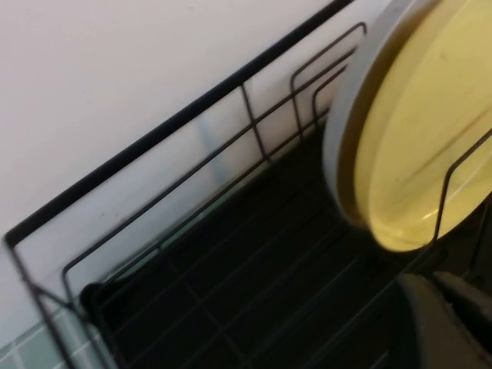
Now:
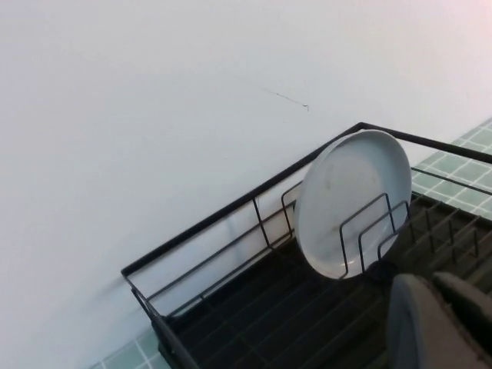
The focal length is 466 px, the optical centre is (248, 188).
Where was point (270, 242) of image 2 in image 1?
[268, 151]
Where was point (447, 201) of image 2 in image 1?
out of view
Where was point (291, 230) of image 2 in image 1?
[302, 128]
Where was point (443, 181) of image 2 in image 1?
out of view
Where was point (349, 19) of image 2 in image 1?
out of view
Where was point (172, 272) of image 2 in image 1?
[112, 210]
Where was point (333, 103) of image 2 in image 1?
out of view
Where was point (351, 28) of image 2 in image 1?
out of view
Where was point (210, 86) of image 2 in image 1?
out of view
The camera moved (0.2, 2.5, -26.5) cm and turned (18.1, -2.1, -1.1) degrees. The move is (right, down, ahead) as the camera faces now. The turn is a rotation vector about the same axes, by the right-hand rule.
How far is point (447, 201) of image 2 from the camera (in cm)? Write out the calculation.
Match in image 1: out of view, so can't triangulate
Depth by eye ≈ 73.1 cm
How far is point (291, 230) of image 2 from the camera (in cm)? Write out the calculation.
Match in image 1: (302, 128)
Lens distortion: small
Corrected for the turn = (302, 128) rotated by (-18.1, 2.1, 1.1) degrees = (320, 278)
Disparity in y = 278 − 230 = 48 px
Pixels from centre = 278 − 188 = 90 px
Depth = (focal length × move down − pixels from centre × move ahead) / disparity = (466 × 2.5 − 90 × (-26.5)) / 48 = (1165 − (-2385)) / 48 = 3550 / 48 = 74.0 cm
